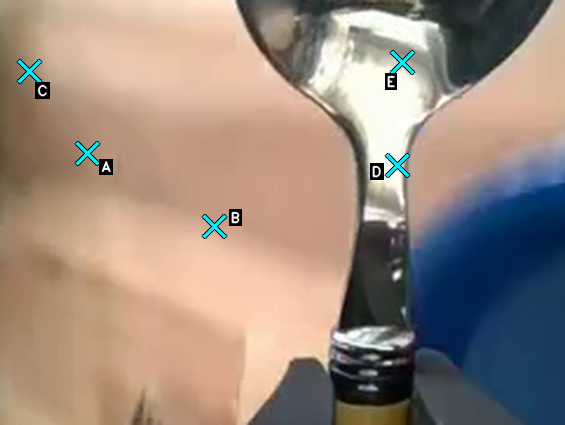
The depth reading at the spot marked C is 32.5cm.
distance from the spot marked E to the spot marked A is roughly 22.4cm
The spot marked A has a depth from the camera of 30.5cm.
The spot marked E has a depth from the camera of 10.2cm.
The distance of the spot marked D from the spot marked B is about 16.6cm.
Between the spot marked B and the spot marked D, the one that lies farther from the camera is the spot marked B.
